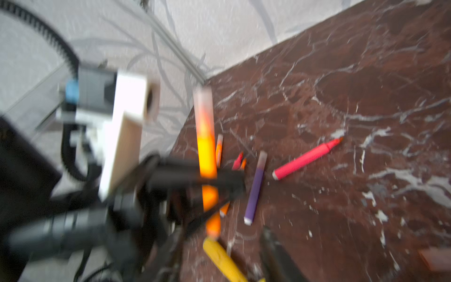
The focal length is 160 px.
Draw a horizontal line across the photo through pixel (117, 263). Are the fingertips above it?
yes
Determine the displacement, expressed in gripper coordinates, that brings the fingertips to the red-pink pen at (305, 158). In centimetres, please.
14.9 cm right; 5.8 cm down; 16.6 cm forward
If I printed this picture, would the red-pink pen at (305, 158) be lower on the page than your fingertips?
no
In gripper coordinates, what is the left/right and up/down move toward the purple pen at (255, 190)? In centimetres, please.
7.0 cm right; 12.2 cm down
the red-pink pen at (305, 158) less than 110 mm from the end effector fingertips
no
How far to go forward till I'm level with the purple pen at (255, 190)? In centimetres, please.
about 16.5 cm
